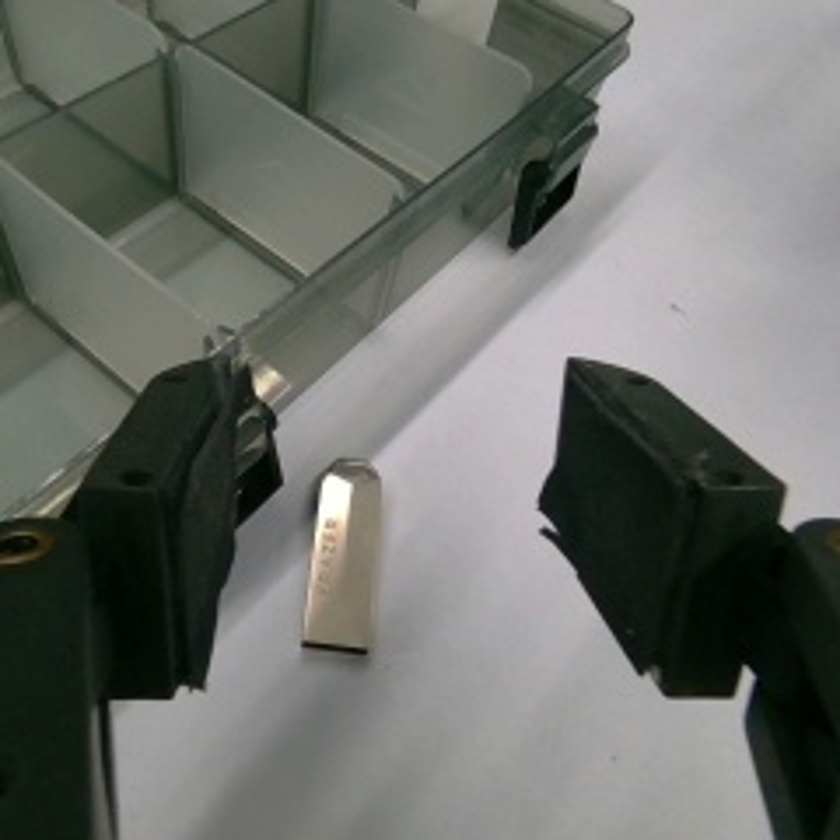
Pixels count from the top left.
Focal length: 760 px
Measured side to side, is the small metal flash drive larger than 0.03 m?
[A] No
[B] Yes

A

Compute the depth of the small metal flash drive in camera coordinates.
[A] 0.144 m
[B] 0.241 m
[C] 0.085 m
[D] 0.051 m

A

